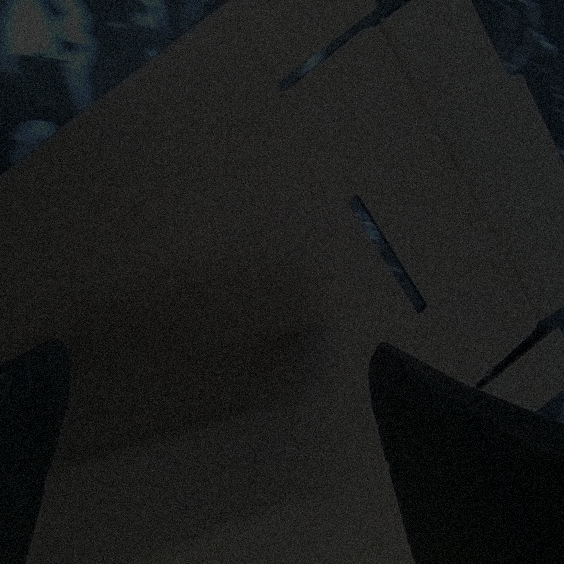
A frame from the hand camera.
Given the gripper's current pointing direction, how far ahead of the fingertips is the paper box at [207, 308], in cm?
1.5 centimeters.

